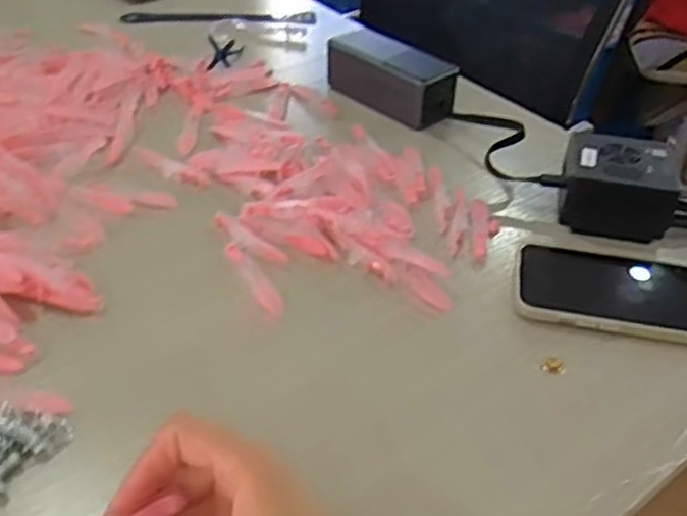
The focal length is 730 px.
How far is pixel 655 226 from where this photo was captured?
525mm

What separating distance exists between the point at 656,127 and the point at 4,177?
1.695 meters

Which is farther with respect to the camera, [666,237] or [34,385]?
[666,237]

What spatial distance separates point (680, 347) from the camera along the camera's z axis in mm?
450

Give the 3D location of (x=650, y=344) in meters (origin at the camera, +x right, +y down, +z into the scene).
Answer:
(0.190, 0.053, 0.452)

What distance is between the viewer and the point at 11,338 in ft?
1.457

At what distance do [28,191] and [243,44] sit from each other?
1.079ft

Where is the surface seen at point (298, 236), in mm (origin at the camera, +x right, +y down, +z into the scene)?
(-32, -16, 523)

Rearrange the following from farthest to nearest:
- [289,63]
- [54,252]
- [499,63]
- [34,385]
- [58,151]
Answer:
[499,63]
[289,63]
[58,151]
[54,252]
[34,385]

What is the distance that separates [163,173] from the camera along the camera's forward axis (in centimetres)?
59.4

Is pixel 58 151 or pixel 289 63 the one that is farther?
pixel 289 63

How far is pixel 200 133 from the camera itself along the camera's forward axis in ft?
2.109

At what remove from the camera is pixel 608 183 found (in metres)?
0.516

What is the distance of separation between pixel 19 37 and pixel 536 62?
3.875 feet

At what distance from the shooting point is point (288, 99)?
0.692 meters

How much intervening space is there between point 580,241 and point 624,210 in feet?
0.121

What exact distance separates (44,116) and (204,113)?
137 mm

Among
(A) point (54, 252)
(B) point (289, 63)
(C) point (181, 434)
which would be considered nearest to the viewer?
(C) point (181, 434)

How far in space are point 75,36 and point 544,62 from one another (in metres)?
1.144

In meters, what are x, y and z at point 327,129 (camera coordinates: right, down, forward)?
(-0.014, -0.116, 0.660)

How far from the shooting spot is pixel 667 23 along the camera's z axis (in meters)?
1.427

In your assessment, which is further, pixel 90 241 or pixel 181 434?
pixel 90 241

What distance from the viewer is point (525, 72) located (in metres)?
1.653
